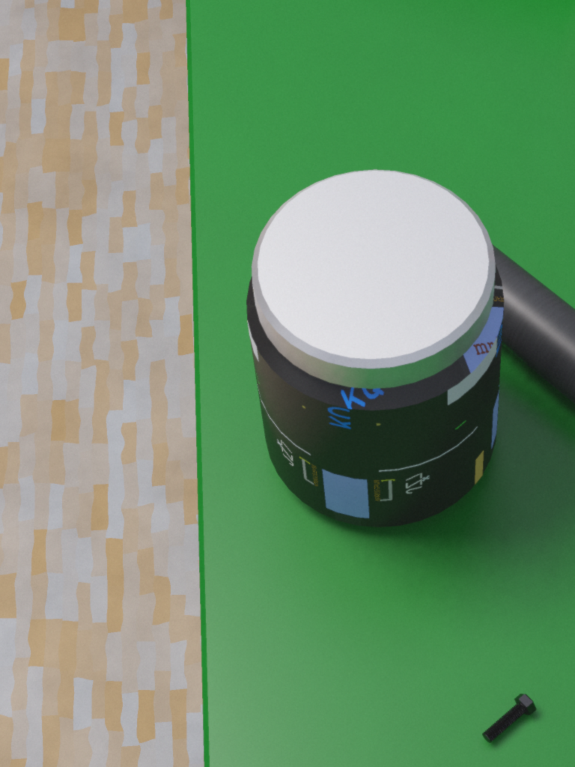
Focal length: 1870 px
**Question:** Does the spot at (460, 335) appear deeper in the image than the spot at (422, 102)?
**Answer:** no

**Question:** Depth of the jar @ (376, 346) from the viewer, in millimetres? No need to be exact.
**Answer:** 538 mm

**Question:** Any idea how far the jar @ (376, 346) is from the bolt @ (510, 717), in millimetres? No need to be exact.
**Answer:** 127 mm

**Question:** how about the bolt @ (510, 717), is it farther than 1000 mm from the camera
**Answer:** no

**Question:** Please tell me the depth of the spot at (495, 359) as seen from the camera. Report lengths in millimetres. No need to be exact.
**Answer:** 571 mm

